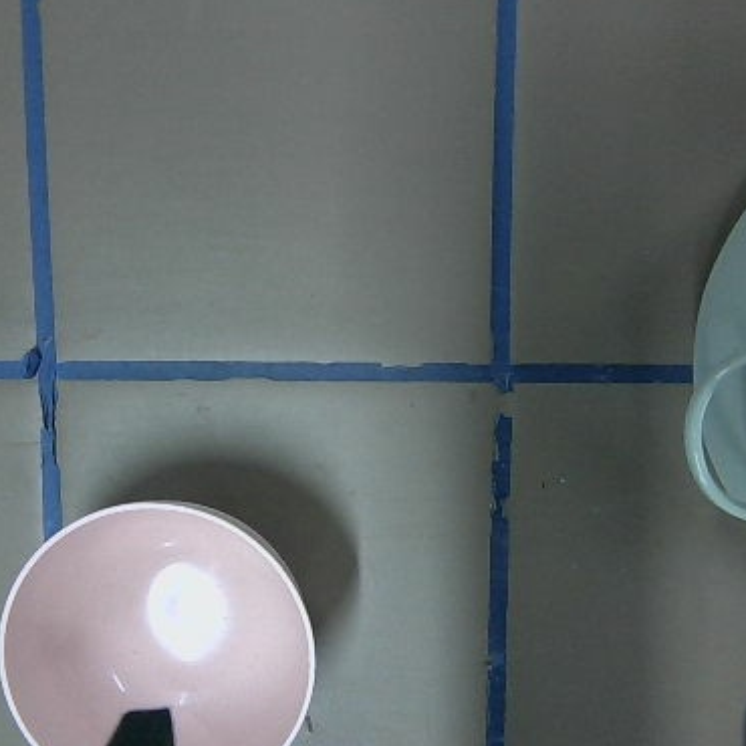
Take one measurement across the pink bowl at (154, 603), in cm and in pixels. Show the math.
Actual span ≈ 14.9 cm
Opposite edges: (3, 619), (314, 679)
Span in the image = sqrt((314 - 3)^2 + (679 - 619)^2) = 317 px
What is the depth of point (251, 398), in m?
0.493
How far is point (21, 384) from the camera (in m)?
0.495
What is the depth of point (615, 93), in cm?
47.1
